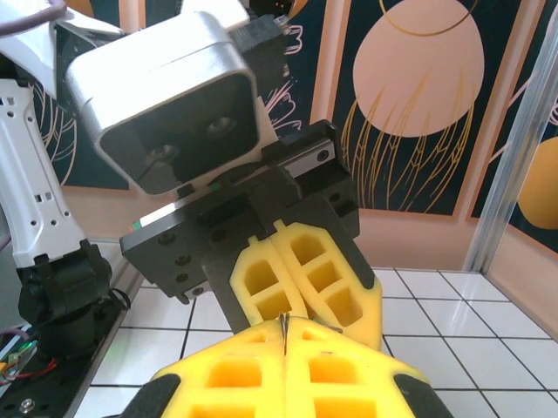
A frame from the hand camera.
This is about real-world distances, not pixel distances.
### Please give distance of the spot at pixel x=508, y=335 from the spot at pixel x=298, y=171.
Roughly 602 mm.

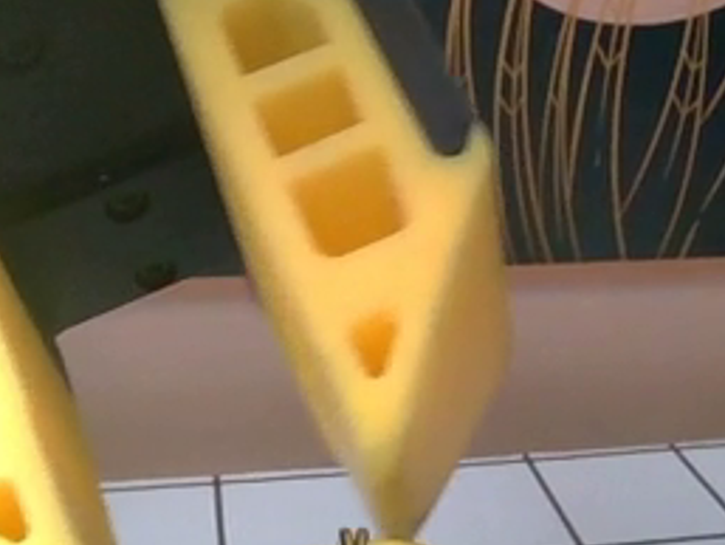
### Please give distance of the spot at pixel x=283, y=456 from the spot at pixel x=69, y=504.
Roughly 648 mm.

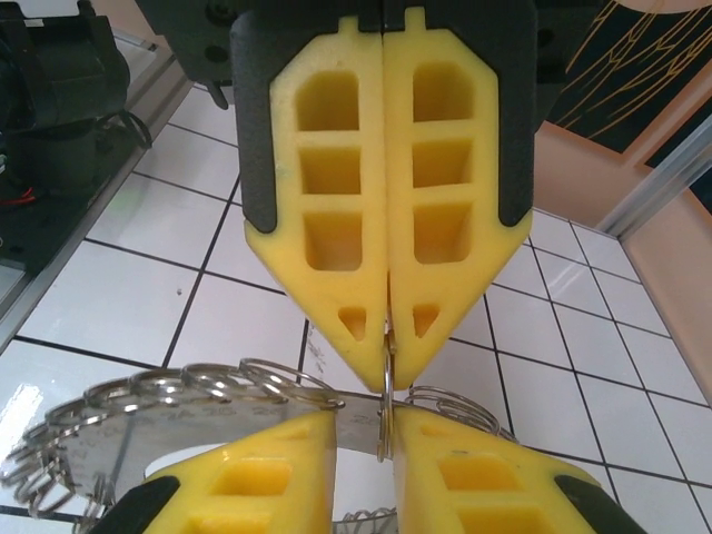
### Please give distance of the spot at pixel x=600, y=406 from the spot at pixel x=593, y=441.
Roughly 50 mm.

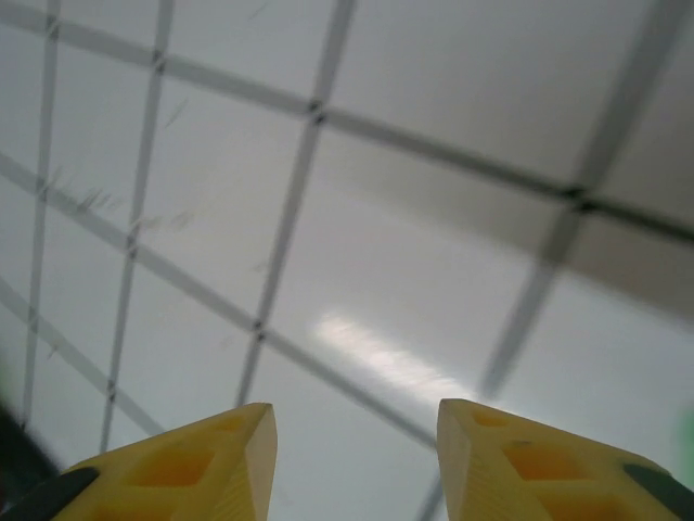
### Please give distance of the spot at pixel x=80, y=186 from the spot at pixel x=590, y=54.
Roughly 269 mm.

